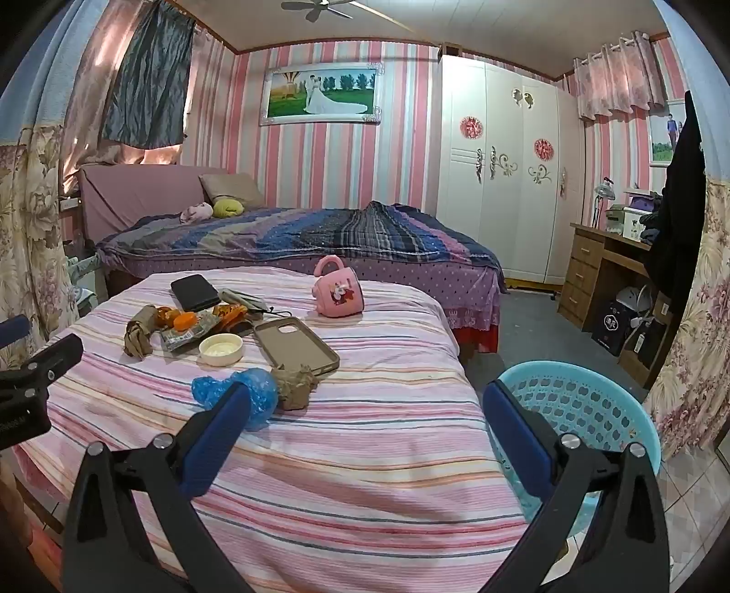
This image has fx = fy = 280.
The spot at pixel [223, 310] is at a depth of 0.390 metres.
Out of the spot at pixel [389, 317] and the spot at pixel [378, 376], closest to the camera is the spot at pixel [378, 376].
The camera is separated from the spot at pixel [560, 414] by 0.333 metres.
